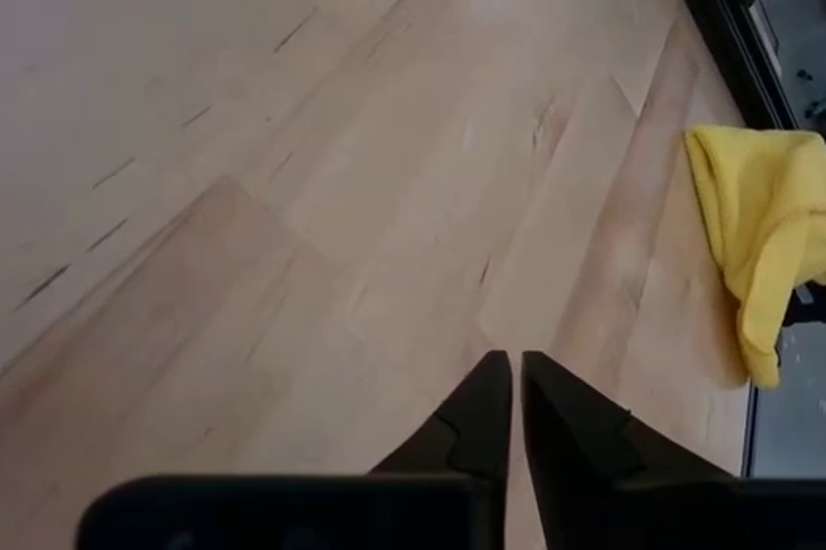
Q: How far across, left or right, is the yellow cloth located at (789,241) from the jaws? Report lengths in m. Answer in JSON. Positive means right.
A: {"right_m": 0.194}
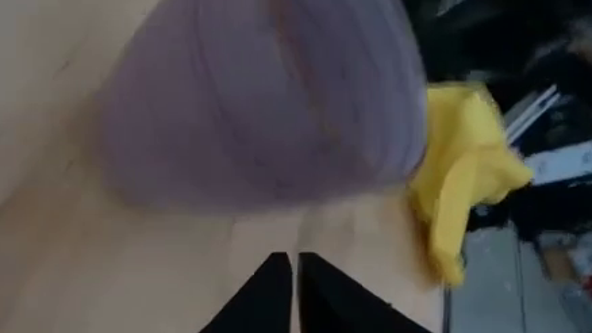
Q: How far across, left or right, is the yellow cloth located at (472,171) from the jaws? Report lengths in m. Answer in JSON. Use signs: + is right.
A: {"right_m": 0.171}
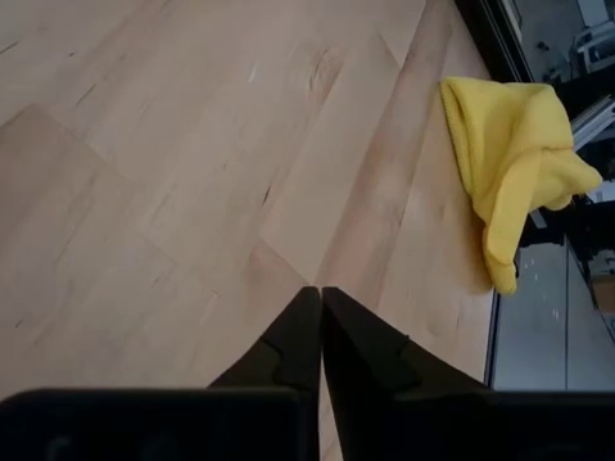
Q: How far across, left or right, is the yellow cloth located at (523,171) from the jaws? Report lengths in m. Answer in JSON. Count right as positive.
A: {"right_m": 0.176}
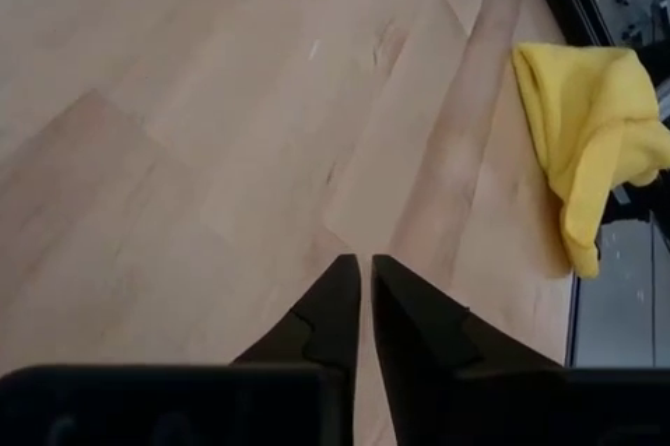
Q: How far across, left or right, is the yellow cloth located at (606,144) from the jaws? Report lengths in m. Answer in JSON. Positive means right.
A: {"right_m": 0.191}
